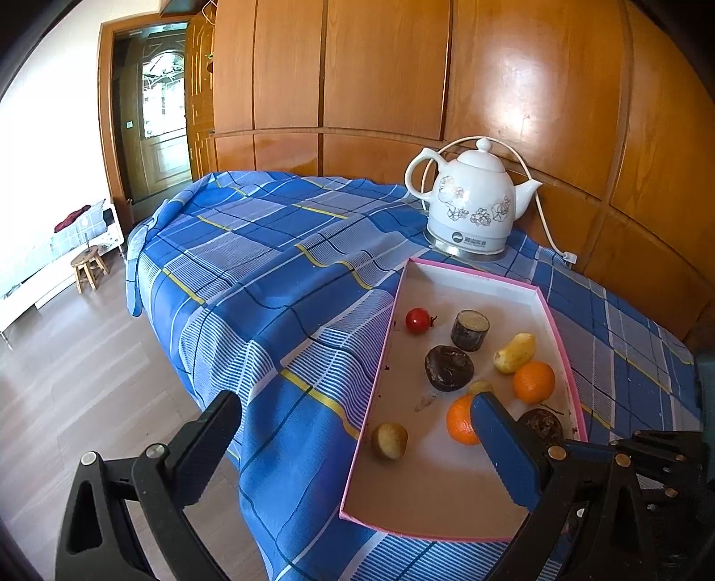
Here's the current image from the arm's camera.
Input: Where in the image do you see the white floral kettle, and how far from the camera (in m)?
Output: [474, 201], 0.354 m
Input: I'd like the distance from the camera to the spot at [367, 149]. Answer in m.
Output: 0.635 m
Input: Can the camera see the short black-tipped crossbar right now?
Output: No
Input: depth from camera for the spot at [178, 208]
Answer in m.
Output: 0.549 m
Input: Need to know if the spot at [159, 214] is further from the camera than the blue checked cloth at [268, 268].
Output: Yes
